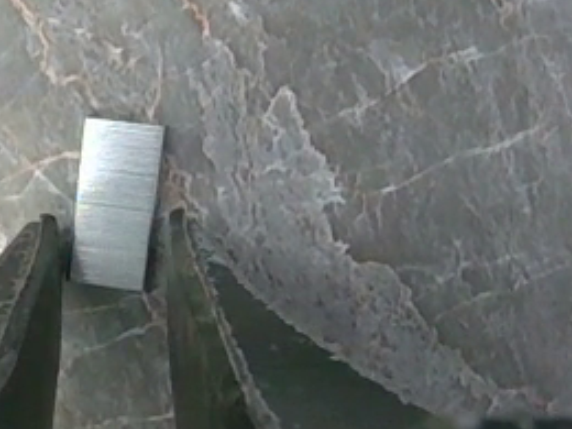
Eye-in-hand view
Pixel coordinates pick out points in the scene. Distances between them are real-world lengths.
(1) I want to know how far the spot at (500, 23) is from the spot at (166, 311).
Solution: 69 mm
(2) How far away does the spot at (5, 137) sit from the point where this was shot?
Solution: 148 mm
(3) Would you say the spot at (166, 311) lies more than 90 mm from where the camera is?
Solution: yes
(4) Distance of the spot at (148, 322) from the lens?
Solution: 156 mm
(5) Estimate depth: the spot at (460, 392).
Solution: 162 mm
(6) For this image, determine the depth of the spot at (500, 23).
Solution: 152 mm
